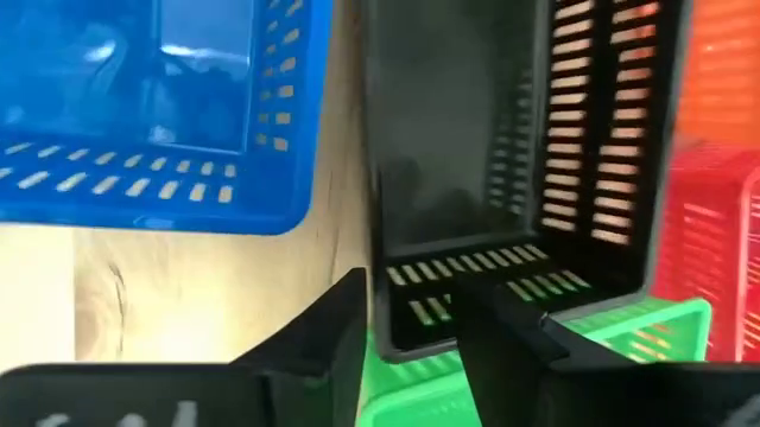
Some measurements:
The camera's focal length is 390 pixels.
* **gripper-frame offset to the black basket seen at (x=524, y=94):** Right: 5.6 cm, then up: 4.6 cm, then forward: 8.7 cm.
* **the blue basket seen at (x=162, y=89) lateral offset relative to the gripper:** Left: 8.2 cm.
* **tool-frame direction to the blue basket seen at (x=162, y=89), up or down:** Up.
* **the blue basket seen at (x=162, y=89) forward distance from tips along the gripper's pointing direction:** 3.7 cm.
